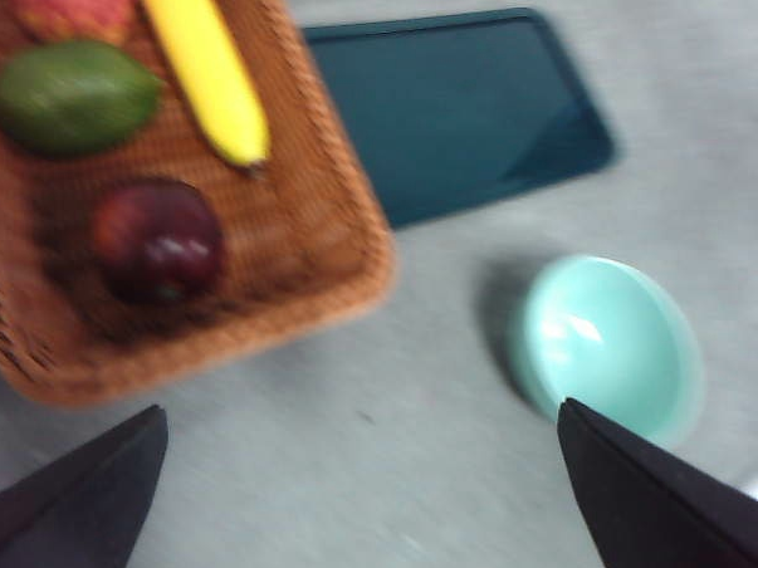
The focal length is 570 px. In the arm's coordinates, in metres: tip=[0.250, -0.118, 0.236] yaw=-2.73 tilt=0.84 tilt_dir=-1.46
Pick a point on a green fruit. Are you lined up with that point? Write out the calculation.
Green fruit: pixel (73, 94)
Going straight down, the gripper lands at: (247, 495)
Error right in the image ≈ -0.110 m
Error up in the image ≈ 0.182 m
Image right, in the arm's axes = (cos(yaw), sin(yaw)) = (cos(-2.73), sin(-2.73)) = (-0.916, -0.400)
Image up, in the arm's axes = (-sin(yaw), cos(yaw)) = (0.400, -0.916)
Move = error right × image right + error up × image up = -0.110 × (-0.916, -0.400) + 0.182 × (0.400, -0.916) = (0.174, -0.123) m
New position = tip + move = (0.250, -0.118) + (0.174, -0.123) = (0.424, -0.241) m
Distance to move = √(0.174² + (-0.123)²) = 0.213 m
Lined up (within 0.02 m)? 0.213 ≥ 0.02, so no
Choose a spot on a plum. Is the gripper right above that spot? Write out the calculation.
Plum: pixel (157, 241)
Going straight down, the gripper lands at: (247, 495)
Error right in the image ≈ -0.060 m
Error up in the image ≈ 0.107 m
Image right, in the arm's axes = (cos(yaw), sin(yaw)) = (cos(-2.73), sin(-2.73)) = (-0.916, -0.400)
Image up, in the arm's axes = (-sin(yaw), cos(yaw)) = (0.400, -0.916)
Move = error right × image right + error up × image up = -0.060 × (-0.916, -0.400) + 0.107 × (0.400, -0.916) = (0.098, -0.074) m
New position = tip + move = (0.250, -0.118) + (0.098, -0.074) = (0.348, -0.192) m
Distance to move = √(0.098² + (-0.074)²) = 0.123 m
Lined up (within 0.02 m)? 0.123 ≥ 0.02, so no
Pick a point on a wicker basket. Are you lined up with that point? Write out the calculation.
Wicker basket: pixel (332, 287)
Going straight down, the gripper lands at: (247, 495)
Error right in the image ≈ 0.030 m
Error up in the image ≈ 0.103 m
Image right, in the arm's axes = (cos(yaw), sin(yaw)) = (cos(-2.73), sin(-2.73)) = (-0.916, -0.400)
Image up, in the arm's axes = (-sin(yaw), cos(yaw)) = (0.400, -0.916)
Move = error right × image right + error up × image up = 0.030 × (-0.916, -0.400) + 0.103 × (0.400, -0.916) = (0.014, -0.106) m
New position = tip + move = (0.250, -0.118) + (0.014, -0.106) = (0.264, -0.224) m
Distance to move = √(0.014² + (-0.106)²) = 0.107 m
Lined up (within 0.02 m)? 0.107 ≥ 0.02, so no
